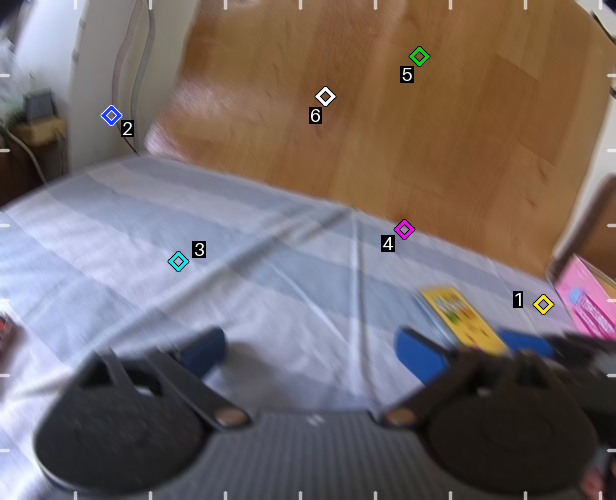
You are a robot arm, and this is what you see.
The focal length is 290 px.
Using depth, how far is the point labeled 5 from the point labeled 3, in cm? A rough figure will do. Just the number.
40
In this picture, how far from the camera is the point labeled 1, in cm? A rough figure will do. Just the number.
30
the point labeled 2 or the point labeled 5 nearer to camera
point labeled 5
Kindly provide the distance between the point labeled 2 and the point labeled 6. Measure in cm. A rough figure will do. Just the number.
42
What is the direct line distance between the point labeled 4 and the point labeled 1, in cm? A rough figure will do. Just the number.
23
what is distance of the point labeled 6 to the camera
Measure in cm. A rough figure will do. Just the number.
38
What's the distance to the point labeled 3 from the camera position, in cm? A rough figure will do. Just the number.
19
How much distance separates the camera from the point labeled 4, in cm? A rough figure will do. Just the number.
37
